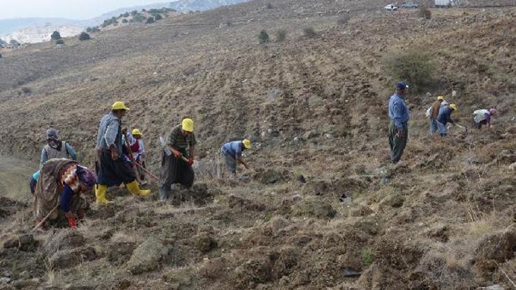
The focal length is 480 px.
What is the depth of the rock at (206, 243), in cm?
492.2
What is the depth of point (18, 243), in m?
5.41
